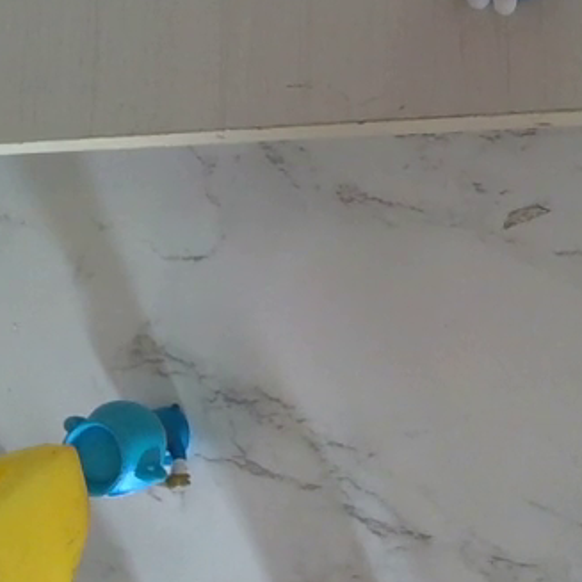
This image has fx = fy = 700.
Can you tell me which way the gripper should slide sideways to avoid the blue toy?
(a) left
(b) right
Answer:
b
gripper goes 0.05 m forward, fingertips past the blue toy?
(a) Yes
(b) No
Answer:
b
